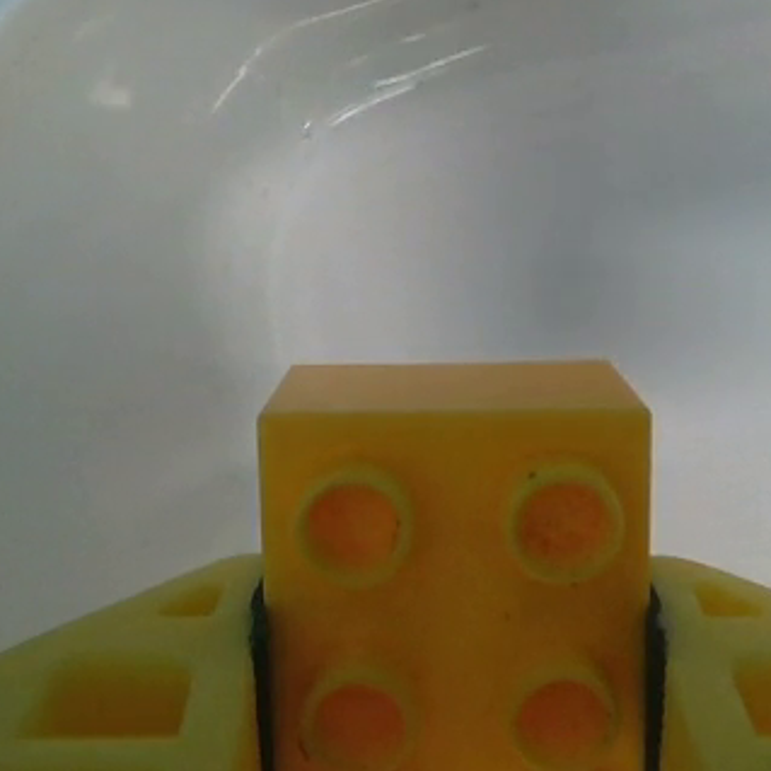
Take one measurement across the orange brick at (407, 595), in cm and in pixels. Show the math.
Physical size: about 3.0 cm
Edges: (267, 595), (646, 595)
Size in the image = 646 - 267 = 379 px
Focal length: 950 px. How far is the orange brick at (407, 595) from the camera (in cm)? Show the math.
Distance from the camera = focal length * physical size / size in the image = 950 * 3.0 / 379 = 7.5 cm
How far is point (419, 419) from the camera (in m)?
0.076
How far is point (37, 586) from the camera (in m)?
0.111
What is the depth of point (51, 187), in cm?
11.2
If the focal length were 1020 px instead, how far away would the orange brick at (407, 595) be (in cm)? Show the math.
Distance from the camera = focal length * physical size / size in the image = 1020 * 3.0 / 379 = 8.1 cm
